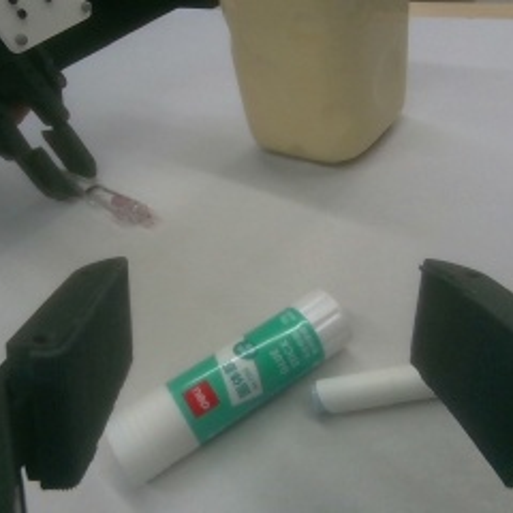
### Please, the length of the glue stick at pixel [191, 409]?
0.09 m.

